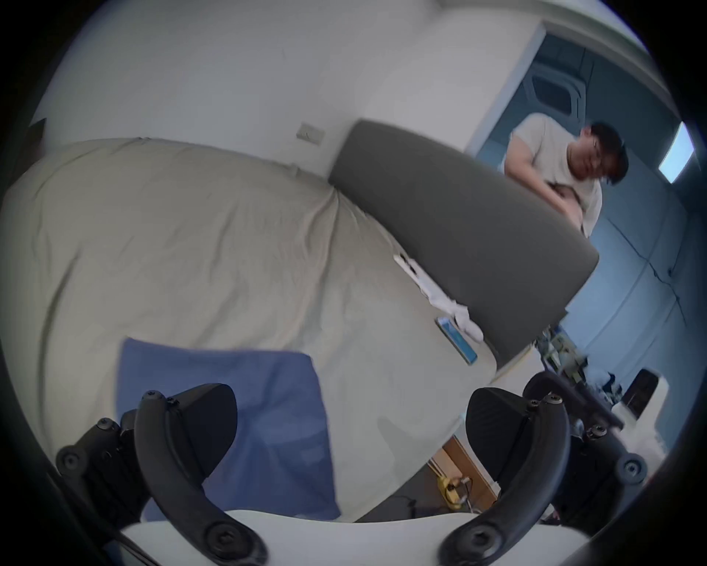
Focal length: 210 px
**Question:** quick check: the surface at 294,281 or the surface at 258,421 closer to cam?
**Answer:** The surface at 258,421.

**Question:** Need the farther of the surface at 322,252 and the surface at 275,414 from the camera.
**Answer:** The surface at 322,252.

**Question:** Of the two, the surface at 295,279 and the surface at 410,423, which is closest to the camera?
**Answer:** The surface at 410,423.

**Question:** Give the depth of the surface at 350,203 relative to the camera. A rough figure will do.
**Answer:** About 1.16 m.

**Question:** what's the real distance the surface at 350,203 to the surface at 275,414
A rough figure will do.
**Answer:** About 1.14 m.

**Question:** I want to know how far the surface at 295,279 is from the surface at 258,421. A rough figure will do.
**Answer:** About 0.29 m.

